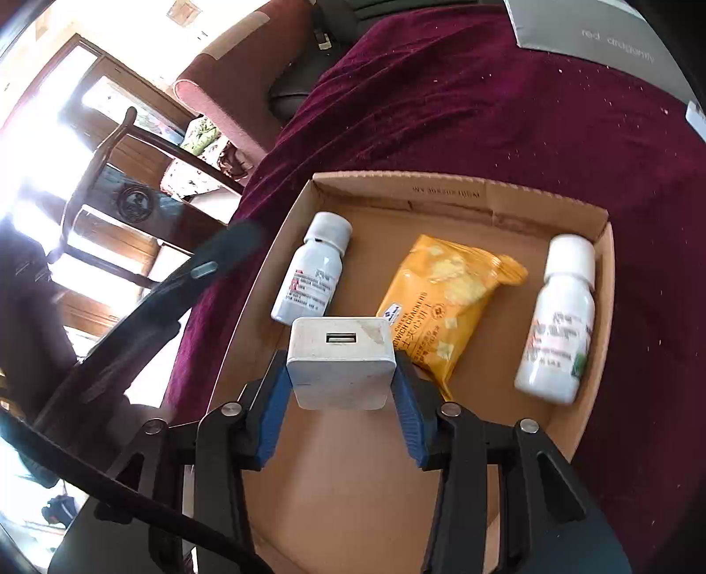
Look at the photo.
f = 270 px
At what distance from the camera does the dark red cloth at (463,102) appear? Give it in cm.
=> 18.1 cm
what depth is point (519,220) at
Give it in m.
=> 0.121 m
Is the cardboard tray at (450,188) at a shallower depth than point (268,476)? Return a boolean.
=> true
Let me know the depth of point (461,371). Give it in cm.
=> 12.9 cm
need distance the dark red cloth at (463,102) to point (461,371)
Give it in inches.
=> 8.7 in
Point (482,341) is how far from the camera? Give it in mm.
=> 129 mm
